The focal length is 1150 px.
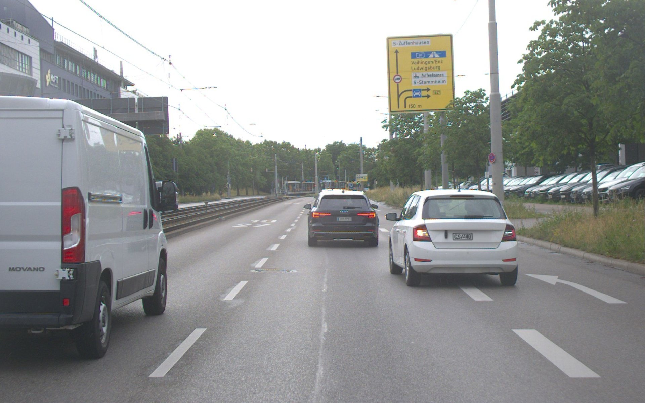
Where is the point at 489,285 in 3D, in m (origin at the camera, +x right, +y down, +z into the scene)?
(2.53, 1.31, 17.16)

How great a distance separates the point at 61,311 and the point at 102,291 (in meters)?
1.26

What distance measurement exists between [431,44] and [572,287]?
4048 cm

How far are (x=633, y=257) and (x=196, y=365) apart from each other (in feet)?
44.5

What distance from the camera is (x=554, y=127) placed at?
29.2 meters

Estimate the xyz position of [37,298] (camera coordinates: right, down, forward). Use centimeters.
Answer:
(-208, 74, 846)

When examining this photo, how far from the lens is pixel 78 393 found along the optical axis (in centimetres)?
845

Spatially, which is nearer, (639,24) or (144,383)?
(144,383)

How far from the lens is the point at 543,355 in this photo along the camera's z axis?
10265 millimetres

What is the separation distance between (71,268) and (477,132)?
43.9 meters

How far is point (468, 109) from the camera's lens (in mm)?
52030

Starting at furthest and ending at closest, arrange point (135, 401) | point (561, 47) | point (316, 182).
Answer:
1. point (561, 47)
2. point (316, 182)
3. point (135, 401)

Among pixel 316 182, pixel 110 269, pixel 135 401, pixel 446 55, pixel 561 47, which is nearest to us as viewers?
pixel 135 401

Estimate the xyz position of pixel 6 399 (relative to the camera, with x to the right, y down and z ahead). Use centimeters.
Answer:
(-225, 144, 827)

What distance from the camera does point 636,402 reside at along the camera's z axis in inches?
319

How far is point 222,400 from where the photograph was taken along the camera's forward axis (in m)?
8.10

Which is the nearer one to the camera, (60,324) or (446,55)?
(60,324)

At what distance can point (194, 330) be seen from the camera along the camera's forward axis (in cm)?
1200

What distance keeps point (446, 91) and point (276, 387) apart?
4867 cm

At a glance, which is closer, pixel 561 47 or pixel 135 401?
pixel 135 401

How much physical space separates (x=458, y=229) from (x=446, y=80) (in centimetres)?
4112

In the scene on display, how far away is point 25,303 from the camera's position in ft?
27.6

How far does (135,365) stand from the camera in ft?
31.7
